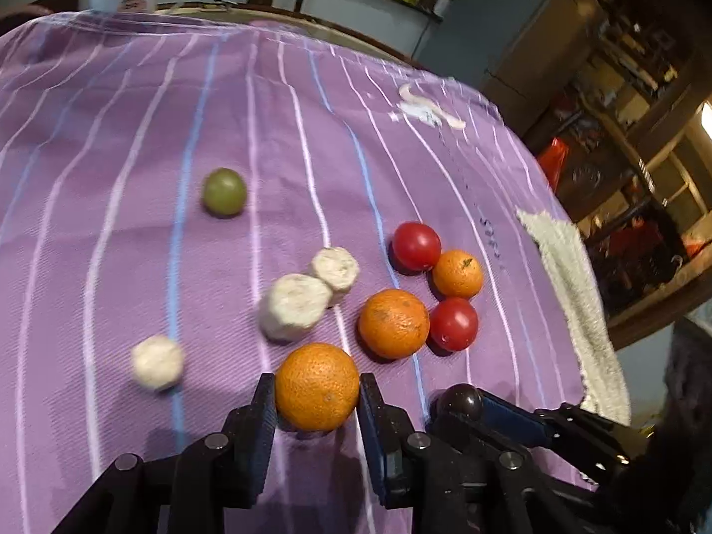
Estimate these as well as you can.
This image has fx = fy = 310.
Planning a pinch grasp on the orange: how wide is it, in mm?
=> The orange: about 32 mm.
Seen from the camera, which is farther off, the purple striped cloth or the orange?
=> I think the purple striped cloth.
